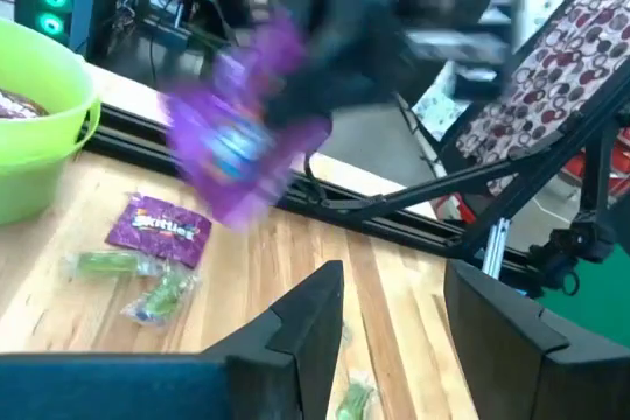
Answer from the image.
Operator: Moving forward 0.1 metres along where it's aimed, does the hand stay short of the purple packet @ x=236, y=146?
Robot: No.
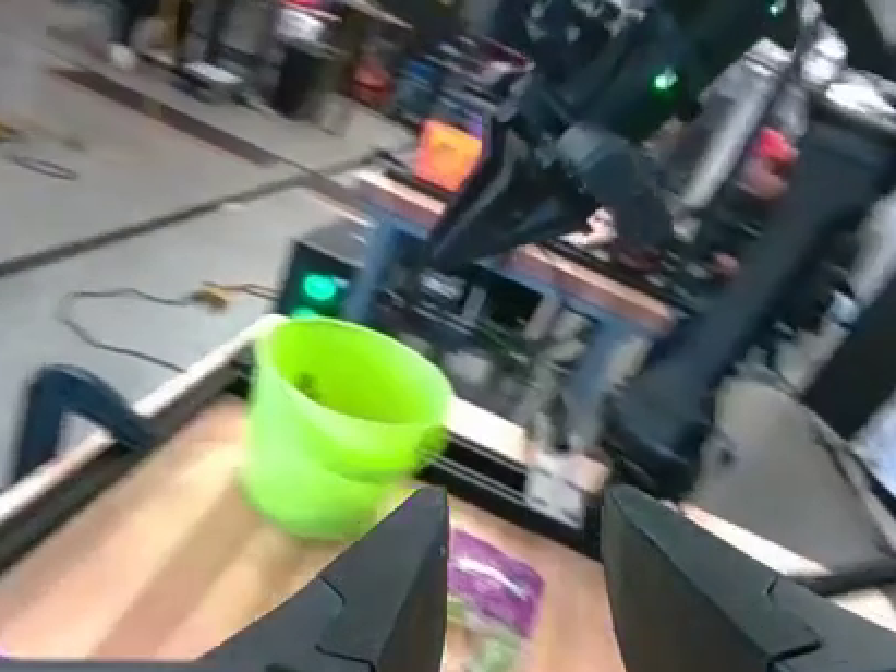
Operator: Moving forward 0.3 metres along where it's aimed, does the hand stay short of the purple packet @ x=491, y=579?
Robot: Yes.
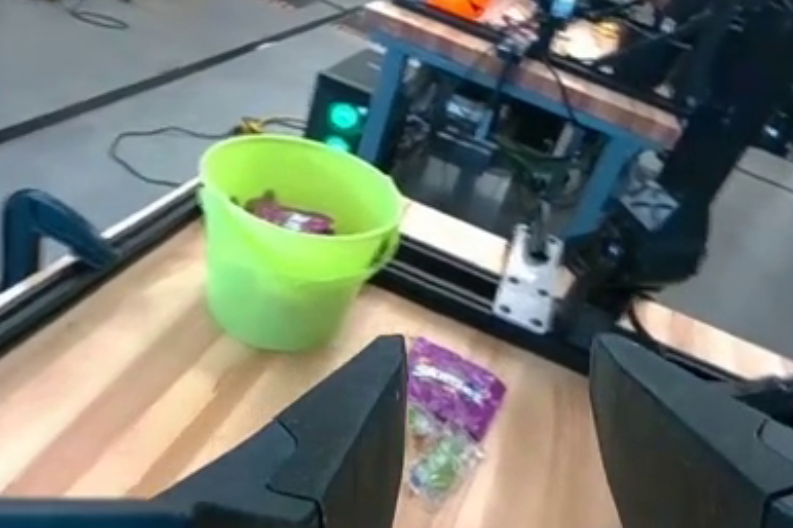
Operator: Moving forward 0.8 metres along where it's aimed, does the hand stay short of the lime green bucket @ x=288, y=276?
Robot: No.
